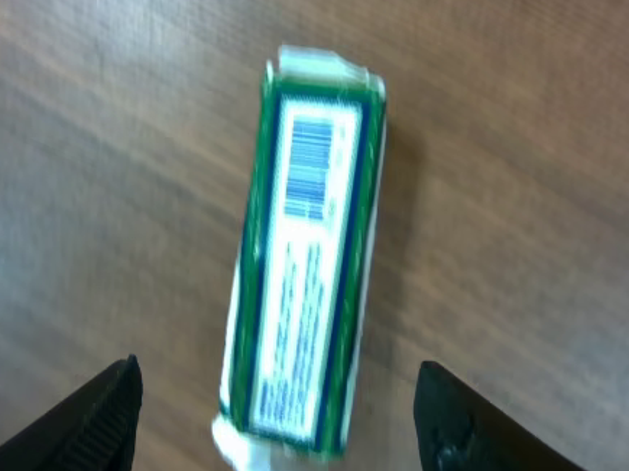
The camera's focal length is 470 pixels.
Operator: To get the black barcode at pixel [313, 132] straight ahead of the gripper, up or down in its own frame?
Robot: In gripper coordinates, the vertical direction toward the black barcode at pixel [313, 132] is up.
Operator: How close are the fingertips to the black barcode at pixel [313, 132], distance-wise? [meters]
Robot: The black barcode at pixel [313, 132] is 0.05 meters away.
